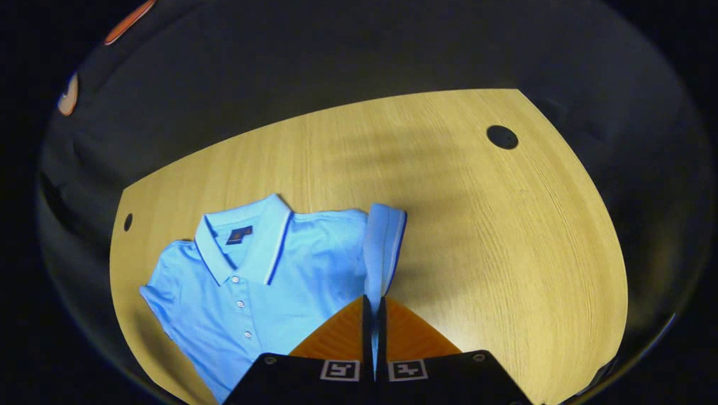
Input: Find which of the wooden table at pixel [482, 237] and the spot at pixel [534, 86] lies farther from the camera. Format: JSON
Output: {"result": "spot at pixel [534, 86]"}
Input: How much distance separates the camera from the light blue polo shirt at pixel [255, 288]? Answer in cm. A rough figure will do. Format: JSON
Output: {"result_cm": 23}
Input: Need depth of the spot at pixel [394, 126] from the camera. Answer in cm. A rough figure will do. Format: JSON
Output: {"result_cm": 32}
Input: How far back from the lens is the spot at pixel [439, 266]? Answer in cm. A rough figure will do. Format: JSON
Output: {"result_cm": 21}
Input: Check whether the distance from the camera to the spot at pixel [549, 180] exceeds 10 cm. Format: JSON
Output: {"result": true}
